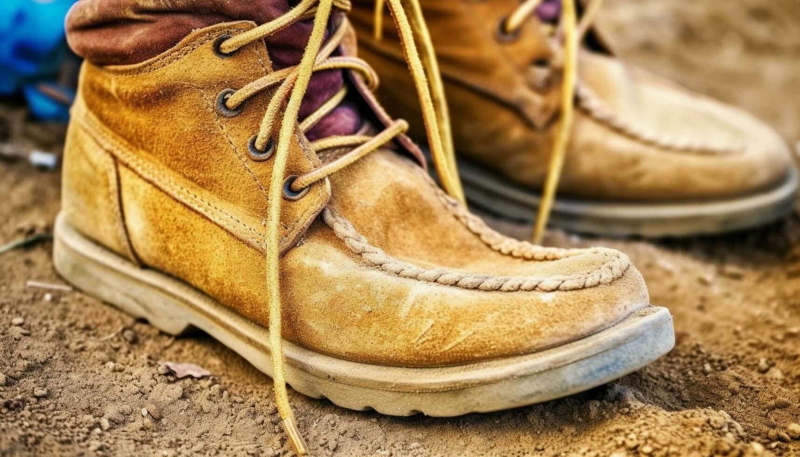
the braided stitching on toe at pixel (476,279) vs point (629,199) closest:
the braided stitching on toe at pixel (476,279)
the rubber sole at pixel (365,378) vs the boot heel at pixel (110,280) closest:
the rubber sole
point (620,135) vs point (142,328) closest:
point (142,328)
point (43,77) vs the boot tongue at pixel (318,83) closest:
the boot tongue at pixel (318,83)
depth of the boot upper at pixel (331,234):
47cm
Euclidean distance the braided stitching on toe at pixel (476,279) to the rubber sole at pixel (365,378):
6cm
